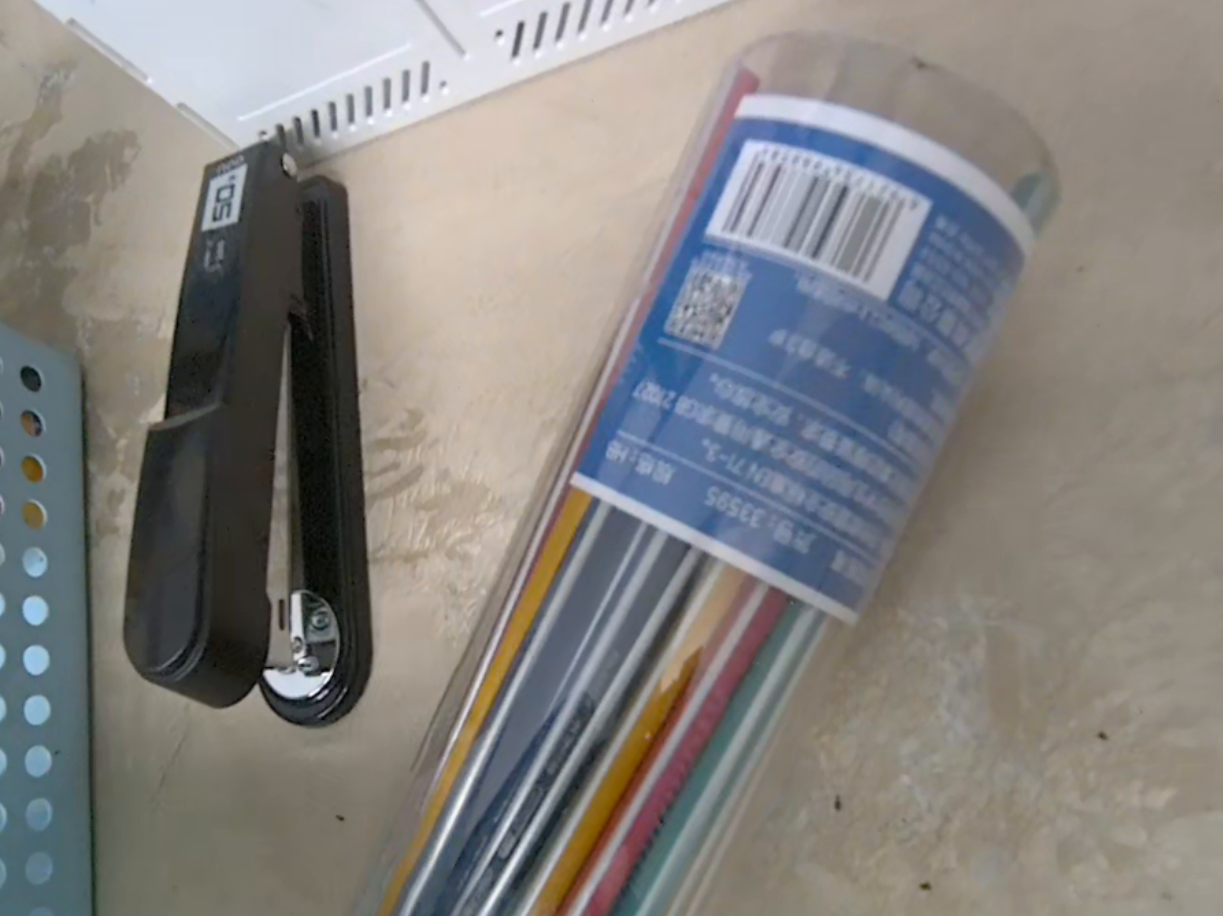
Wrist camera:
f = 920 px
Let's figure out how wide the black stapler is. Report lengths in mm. About 58 millimetres
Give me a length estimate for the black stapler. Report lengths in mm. About 145 millimetres
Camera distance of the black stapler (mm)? About 216 millimetres
